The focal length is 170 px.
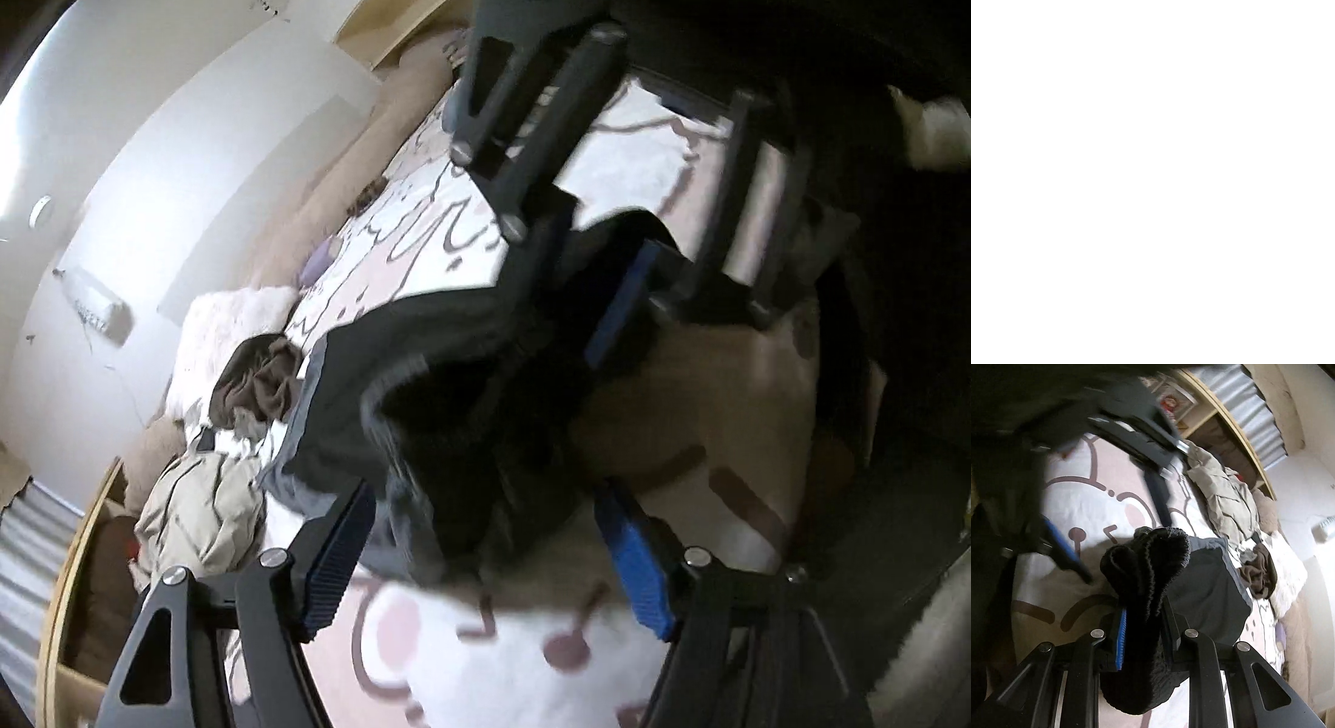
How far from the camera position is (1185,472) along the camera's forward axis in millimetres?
566

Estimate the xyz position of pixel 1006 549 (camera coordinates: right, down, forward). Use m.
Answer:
(-0.086, 0.000, 0.074)

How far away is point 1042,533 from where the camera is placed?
88 mm

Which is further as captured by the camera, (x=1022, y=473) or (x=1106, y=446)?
(x=1106, y=446)

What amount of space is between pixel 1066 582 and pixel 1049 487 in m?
0.12

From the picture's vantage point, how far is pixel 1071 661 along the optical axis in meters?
0.05

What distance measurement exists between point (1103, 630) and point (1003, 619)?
0.325ft

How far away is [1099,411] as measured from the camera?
7.4cm

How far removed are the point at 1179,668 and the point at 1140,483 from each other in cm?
31.4

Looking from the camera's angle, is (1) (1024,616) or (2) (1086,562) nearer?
(1) (1024,616)

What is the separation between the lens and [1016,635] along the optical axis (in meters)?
0.09

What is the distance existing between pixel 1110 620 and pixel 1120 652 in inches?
0.94

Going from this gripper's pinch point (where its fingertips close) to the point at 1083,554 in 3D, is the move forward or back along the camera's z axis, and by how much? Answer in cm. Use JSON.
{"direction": "forward", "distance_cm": 4.7}

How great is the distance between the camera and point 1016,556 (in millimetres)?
124

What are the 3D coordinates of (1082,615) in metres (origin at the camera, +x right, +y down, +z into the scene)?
(-0.065, 0.064, 0.143)

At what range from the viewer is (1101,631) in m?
0.07

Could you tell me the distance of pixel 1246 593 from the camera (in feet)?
1.40

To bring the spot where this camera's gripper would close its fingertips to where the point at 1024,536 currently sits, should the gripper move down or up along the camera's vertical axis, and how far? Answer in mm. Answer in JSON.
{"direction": "up", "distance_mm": 51}

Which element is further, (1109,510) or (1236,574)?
(1236,574)

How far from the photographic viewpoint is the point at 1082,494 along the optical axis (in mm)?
207

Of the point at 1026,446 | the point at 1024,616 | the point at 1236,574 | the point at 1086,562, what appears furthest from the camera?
the point at 1236,574

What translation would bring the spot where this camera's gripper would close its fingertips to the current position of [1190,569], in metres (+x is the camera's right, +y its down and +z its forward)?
(0.066, -0.007, 0.144)

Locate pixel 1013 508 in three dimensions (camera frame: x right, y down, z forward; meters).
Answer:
(-0.075, -0.022, 0.069)

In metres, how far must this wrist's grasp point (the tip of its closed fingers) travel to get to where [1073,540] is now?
0.11

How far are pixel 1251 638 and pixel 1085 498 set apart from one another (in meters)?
0.53

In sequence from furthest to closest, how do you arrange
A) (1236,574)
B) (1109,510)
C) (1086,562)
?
(1236,574) → (1109,510) → (1086,562)

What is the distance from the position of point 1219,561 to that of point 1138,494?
9.78 inches
